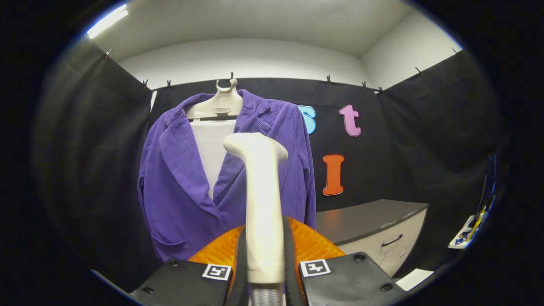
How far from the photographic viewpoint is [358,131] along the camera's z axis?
3.545 feet

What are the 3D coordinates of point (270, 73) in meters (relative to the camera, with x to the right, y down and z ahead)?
(-0.009, -0.942, 1.496)

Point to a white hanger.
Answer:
[220,105]

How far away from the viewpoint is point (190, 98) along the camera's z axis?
0.393 meters

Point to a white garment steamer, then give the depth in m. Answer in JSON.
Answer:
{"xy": [262, 194], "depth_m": 0.122}

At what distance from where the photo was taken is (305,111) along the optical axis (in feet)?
3.533

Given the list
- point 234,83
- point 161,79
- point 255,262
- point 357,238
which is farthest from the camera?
point 161,79

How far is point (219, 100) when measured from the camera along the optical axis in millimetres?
411

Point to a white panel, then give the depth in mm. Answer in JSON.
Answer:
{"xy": [211, 148], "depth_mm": 351}

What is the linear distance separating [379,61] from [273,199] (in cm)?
249.0

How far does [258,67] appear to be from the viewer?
149.3cm

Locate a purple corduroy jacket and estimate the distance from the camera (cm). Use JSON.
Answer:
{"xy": [179, 180], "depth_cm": 28.6}

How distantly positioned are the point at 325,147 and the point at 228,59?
4.831 feet

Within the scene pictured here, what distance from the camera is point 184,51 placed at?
55.36 inches

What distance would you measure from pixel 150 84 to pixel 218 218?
1.882 metres

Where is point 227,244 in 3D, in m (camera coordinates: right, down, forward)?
(-0.029, 0.070, 0.089)

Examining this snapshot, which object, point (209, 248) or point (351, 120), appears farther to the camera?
point (351, 120)

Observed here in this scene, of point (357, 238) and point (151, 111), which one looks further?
point (151, 111)

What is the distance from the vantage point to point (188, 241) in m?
0.273

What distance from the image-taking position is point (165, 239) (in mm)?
261

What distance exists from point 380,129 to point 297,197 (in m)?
1.184
